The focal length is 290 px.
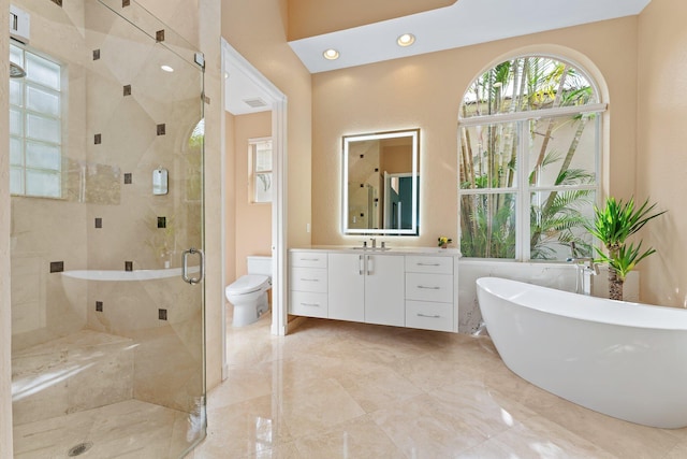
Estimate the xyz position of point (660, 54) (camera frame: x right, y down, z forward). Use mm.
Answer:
(2533, -1397, 2307)

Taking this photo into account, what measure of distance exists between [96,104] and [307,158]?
1990 mm

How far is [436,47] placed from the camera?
3.00 metres

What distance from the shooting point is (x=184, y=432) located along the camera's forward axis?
149 cm

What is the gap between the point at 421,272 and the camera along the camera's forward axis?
2.58 m

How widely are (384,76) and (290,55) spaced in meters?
1.05

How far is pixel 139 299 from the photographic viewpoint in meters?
1.71

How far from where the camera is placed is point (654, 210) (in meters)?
2.38

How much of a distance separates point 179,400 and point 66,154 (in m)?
1.51

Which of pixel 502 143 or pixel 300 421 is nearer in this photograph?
pixel 300 421

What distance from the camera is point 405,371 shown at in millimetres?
2223

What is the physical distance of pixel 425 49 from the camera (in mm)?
3033

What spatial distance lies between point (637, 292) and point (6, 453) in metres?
3.93

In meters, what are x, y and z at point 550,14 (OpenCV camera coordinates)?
(1.82, -1.89, 2.54)

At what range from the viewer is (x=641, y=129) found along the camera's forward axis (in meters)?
2.53

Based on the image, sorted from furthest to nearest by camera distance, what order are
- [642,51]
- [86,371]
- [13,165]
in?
[642,51]
[86,371]
[13,165]

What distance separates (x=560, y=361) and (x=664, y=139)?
198cm

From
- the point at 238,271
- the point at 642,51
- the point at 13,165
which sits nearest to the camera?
the point at 13,165

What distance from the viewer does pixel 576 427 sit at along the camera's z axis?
158 centimetres

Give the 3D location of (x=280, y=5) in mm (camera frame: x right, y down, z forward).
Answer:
(-599, -2130, 2756)

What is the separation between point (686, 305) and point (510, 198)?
1475 mm

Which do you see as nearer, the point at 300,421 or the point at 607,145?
the point at 300,421
